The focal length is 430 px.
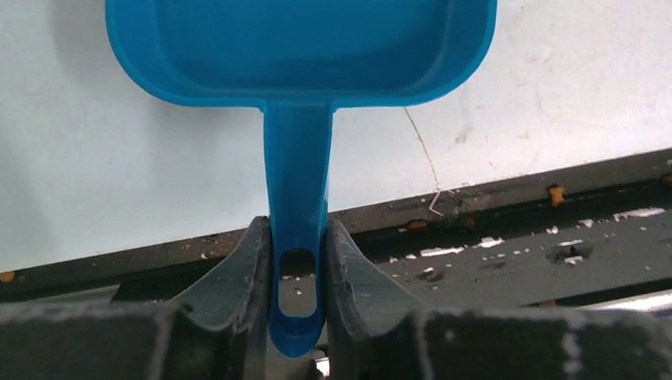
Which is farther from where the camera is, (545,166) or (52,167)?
(545,166)

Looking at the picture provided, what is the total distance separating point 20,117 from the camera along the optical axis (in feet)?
0.507

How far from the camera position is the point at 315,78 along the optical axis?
13.5cm

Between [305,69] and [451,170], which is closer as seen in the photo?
[305,69]

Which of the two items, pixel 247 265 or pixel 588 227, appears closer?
pixel 247 265

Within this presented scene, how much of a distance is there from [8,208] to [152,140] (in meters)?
0.066

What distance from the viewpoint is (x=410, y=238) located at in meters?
0.200

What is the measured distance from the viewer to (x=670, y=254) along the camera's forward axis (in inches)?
8.71

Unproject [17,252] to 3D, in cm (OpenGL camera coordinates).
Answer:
(-13.4, -2.6, -17.1)

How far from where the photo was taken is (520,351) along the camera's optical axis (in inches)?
1.37

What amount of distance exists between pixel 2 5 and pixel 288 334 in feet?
0.497

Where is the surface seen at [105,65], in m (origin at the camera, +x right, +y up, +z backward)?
(-0.087, 0.047, -0.154)

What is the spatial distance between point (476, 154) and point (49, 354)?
0.593ft

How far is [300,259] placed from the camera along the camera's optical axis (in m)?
0.131

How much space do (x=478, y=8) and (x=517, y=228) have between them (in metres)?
0.115

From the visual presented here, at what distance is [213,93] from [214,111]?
0.139 ft

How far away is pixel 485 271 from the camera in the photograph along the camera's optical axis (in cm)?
20.8

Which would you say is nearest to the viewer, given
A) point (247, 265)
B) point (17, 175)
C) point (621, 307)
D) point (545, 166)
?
point (247, 265)

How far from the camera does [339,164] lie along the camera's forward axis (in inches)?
7.13

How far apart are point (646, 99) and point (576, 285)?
0.092m

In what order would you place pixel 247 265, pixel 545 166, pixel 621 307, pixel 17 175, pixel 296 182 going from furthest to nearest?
pixel 621 307 → pixel 545 166 → pixel 17 175 → pixel 296 182 → pixel 247 265

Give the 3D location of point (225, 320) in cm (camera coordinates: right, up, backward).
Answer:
(-1.8, -2.2, -7.0)

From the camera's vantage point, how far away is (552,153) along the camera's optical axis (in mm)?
196
